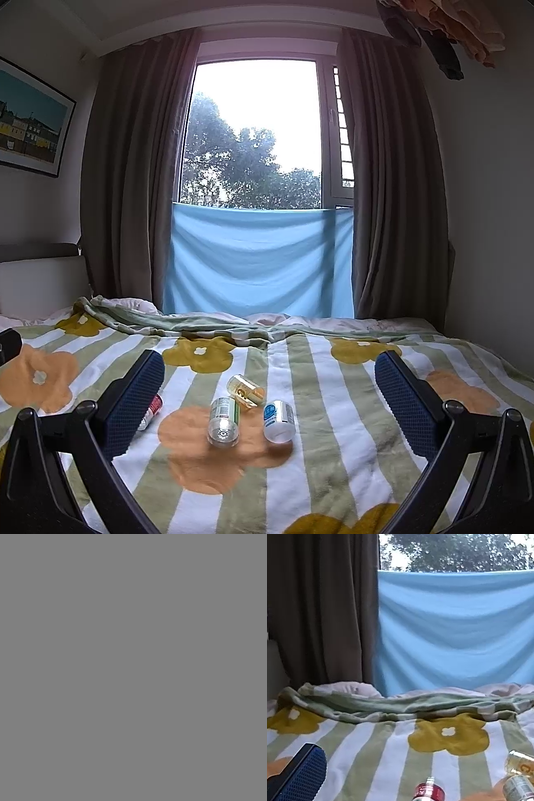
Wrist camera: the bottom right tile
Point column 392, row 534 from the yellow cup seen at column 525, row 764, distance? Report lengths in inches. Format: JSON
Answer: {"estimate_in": 47.0}
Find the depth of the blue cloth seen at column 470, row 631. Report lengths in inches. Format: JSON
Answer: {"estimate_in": 49.1}
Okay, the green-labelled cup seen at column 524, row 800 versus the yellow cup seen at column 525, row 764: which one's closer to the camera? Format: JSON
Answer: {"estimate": "green-labelled cup"}
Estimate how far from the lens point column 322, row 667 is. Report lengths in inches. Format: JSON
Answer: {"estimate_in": 49.6}
